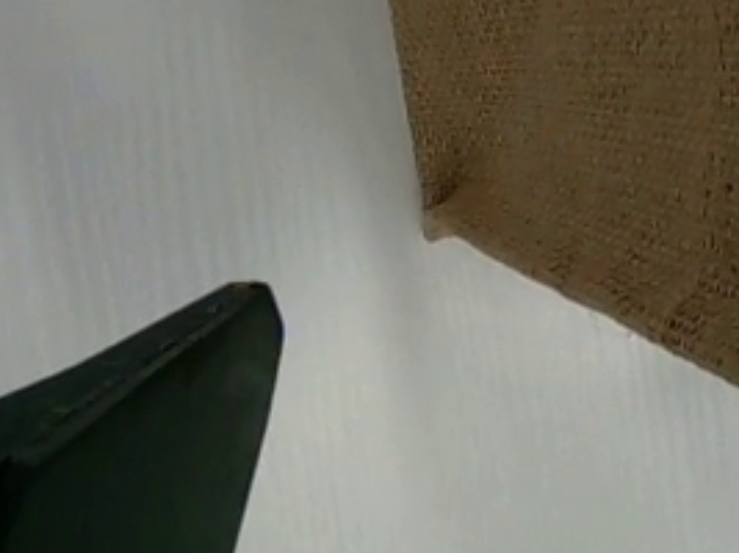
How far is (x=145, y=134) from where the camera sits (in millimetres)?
278

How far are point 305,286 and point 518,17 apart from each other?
0.322 ft

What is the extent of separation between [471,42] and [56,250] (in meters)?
0.114

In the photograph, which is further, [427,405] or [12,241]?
[427,405]

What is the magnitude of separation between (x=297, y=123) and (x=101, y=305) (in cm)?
6.6

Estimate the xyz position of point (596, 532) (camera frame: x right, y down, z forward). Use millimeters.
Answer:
(67, 75, 319)

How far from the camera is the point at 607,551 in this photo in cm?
32.0

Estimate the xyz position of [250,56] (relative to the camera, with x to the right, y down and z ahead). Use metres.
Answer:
(-0.029, -0.055, 0.277)

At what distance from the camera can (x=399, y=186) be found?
11.36 inches

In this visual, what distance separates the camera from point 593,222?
0.636 ft

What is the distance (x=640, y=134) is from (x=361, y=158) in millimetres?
121

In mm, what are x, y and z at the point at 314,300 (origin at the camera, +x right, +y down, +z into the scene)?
(-13, 6, 293)

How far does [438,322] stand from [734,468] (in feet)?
0.343

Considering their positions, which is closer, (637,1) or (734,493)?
(637,1)

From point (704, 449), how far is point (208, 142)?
0.168 m

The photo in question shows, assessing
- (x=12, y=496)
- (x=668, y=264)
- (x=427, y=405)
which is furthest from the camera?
(x=427, y=405)

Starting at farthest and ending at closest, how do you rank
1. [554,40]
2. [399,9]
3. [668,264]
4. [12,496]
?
[399,9]
[554,40]
[668,264]
[12,496]

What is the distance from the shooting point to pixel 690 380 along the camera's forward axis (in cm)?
31.2

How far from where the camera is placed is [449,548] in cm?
31.3

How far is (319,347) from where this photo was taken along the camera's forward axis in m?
0.296

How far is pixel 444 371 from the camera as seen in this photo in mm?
302

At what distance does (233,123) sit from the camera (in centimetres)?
28.0
